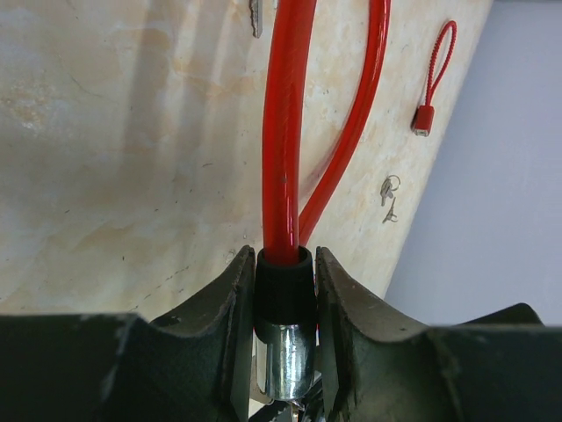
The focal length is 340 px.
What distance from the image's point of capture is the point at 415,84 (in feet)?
1.288

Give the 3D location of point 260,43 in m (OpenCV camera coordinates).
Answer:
(-0.012, -0.077, 0.156)

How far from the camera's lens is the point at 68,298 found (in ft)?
0.389

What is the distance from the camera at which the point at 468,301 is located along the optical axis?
69.1cm

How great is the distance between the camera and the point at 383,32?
232 mm

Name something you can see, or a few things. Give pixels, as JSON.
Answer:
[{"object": "big red cable", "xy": [281, 132]}]

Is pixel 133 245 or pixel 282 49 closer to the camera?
pixel 282 49

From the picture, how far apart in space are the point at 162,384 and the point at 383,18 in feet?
0.824

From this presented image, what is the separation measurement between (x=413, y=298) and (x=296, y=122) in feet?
2.364

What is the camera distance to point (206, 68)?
0.136 meters

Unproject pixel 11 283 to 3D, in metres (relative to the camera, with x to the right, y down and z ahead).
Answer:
(-0.082, 0.022, 0.102)

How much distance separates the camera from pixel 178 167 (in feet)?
0.462

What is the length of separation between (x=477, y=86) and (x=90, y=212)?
2.592ft

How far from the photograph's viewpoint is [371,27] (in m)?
0.233

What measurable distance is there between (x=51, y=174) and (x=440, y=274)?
2.449 ft

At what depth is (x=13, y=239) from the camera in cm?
9.8

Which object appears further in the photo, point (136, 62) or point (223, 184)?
point (223, 184)

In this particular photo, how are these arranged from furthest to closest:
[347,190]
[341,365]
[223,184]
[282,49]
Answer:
[347,190] > [223,184] > [282,49] > [341,365]
